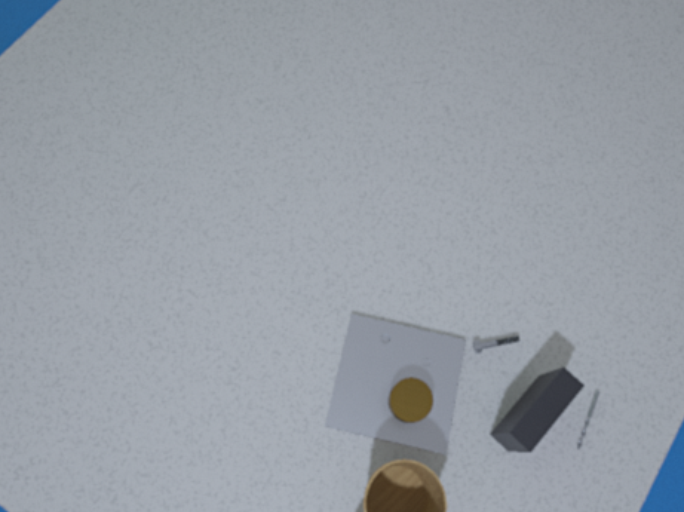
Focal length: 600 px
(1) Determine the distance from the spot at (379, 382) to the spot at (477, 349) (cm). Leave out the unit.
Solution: 11.4
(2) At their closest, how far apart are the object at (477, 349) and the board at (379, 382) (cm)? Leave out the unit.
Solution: 0.8
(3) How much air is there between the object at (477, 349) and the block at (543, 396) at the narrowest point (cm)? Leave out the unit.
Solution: 4.1
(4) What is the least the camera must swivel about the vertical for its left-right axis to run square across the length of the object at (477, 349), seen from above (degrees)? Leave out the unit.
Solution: 79
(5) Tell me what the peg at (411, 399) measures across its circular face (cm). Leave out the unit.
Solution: 4.6
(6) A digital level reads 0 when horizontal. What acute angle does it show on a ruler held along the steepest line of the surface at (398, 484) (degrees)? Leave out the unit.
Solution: 0
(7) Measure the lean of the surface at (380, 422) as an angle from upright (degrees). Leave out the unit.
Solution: 90
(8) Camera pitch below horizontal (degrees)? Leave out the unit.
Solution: 73
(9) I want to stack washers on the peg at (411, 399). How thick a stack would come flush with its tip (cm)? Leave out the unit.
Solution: 2.7
